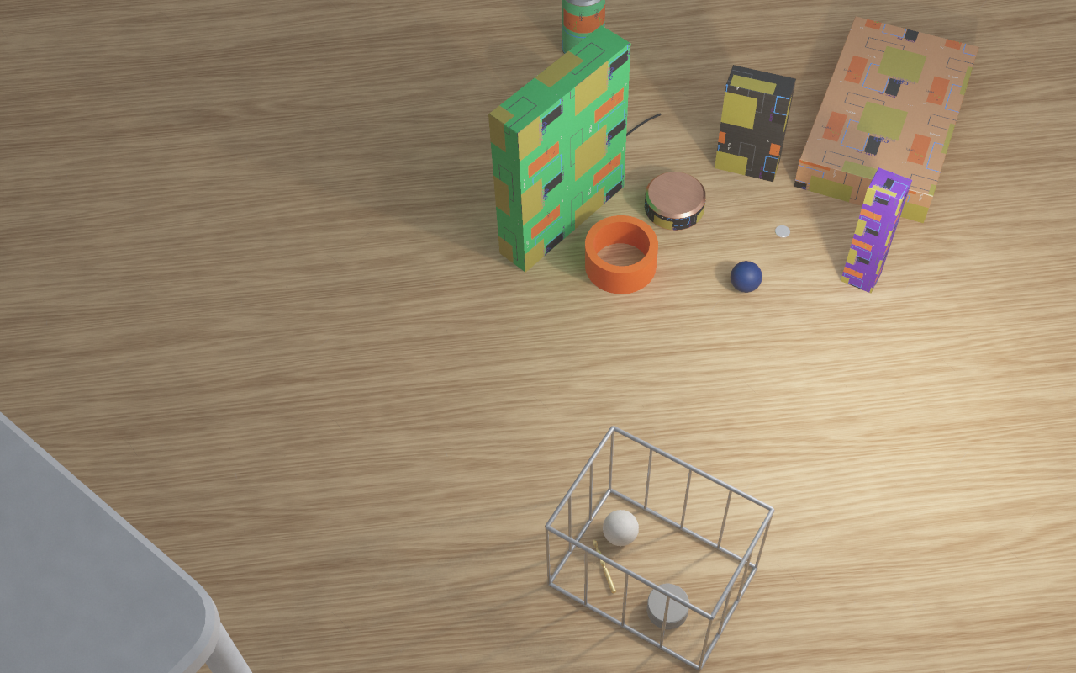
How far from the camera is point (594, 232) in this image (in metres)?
1.739

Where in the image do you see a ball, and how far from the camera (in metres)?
(746,277), 1.703 metres

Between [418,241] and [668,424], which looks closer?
[668,424]

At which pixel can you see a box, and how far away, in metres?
(887, 113), 1.831 metres

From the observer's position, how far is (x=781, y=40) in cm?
200.3

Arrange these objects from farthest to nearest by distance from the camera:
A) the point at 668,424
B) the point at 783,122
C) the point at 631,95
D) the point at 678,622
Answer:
the point at 631,95 > the point at 783,122 > the point at 668,424 > the point at 678,622

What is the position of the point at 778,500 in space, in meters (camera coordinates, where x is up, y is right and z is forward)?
(-0.201, 0.295, 1.561)

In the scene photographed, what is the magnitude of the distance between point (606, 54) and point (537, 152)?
15.2 cm

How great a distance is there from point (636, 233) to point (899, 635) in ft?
2.073

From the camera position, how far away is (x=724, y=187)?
1840mm

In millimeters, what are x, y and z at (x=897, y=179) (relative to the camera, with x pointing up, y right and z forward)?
(195, 446, 1585)

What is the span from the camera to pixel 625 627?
57.91 inches

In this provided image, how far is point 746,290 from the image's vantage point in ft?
5.624

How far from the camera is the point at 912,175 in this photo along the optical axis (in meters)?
1.766

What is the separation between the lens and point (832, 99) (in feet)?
6.066

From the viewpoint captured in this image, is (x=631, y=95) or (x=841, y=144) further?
(x=631, y=95)

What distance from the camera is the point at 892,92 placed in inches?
73.01

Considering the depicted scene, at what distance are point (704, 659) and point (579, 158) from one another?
0.661 meters

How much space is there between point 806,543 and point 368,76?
0.985m
